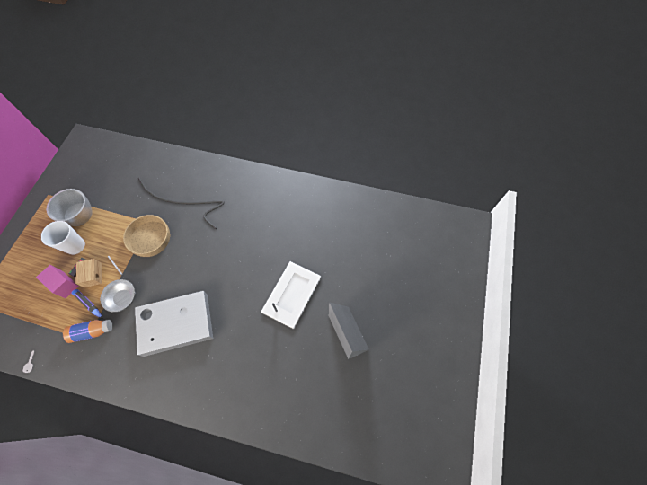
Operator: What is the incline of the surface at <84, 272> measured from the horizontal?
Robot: 0 degrees
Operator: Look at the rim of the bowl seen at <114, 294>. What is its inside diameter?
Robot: 9 cm
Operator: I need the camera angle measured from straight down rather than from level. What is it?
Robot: 24 degrees
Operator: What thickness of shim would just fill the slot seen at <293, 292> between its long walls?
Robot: 5 cm
